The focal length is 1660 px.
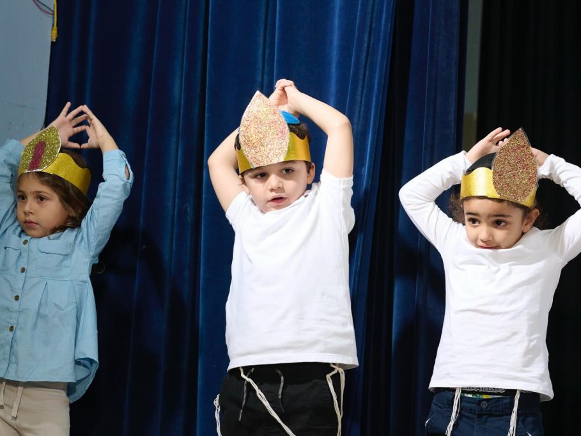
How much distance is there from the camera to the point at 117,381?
5.19 m

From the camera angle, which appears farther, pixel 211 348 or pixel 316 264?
pixel 211 348

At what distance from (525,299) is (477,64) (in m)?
1.97

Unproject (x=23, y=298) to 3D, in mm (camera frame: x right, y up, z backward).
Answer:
(-745, -224, -4623)

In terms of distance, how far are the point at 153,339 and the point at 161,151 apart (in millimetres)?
589

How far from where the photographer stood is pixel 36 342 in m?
4.55

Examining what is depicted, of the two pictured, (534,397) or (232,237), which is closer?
(534,397)

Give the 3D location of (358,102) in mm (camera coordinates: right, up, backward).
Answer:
(189, 319, -4583)

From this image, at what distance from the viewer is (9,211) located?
4.89m

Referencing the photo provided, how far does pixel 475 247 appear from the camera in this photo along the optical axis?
4115 millimetres

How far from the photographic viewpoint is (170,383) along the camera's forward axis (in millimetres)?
4999

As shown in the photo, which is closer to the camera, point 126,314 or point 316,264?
point 316,264

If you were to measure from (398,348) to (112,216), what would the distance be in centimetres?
90

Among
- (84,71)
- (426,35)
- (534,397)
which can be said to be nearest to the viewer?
(534,397)

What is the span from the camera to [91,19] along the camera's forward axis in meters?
5.56

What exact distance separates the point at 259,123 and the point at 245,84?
3.03ft

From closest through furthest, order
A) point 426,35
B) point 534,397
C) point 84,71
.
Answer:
1. point 534,397
2. point 426,35
3. point 84,71

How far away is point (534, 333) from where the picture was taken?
13.0 feet

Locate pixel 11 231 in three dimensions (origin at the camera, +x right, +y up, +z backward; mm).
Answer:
(-812, -38, -4818)

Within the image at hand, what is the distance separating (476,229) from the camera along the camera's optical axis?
13.4 feet

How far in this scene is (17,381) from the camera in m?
4.60

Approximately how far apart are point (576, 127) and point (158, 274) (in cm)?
141

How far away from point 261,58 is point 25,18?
88 centimetres
